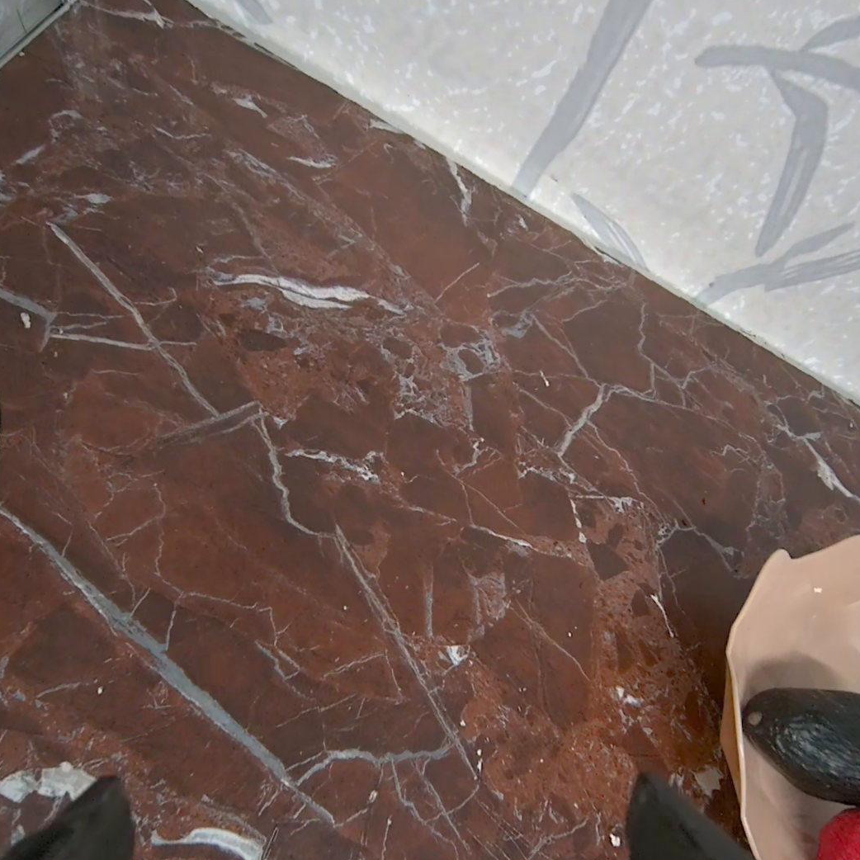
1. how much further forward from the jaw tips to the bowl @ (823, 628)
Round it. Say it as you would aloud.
Twenty-three centimetres
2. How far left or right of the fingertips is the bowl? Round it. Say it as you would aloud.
Right: thirty centimetres
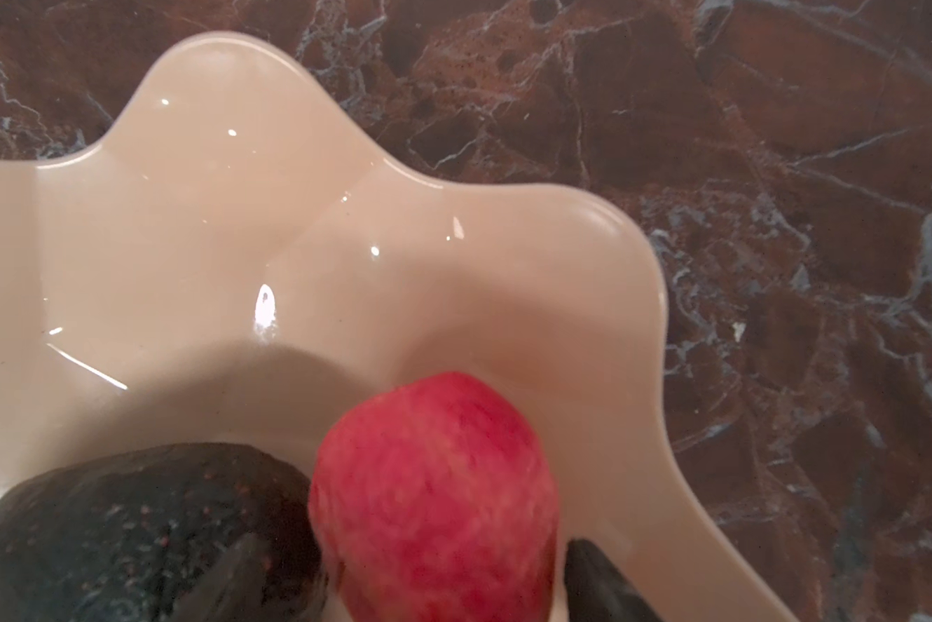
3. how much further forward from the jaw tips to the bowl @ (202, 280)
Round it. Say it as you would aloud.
Seven centimetres
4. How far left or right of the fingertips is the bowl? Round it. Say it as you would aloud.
Left: six centimetres
